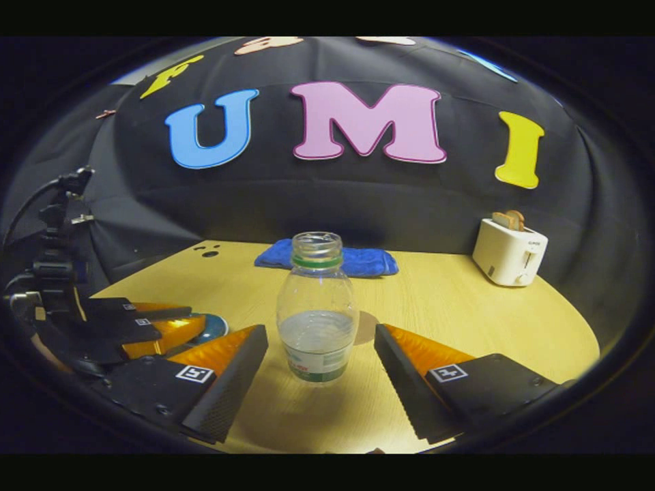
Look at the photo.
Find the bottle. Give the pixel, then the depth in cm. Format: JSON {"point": [318, 318], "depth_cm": 15.1}
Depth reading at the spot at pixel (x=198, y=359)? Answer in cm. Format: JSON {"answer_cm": 8.3}
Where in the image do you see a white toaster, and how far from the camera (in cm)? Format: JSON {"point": [507, 258], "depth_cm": 40.0}
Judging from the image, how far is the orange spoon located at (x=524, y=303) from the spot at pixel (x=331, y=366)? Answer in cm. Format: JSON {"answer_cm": null}
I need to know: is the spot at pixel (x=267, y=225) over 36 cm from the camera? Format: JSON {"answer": true}
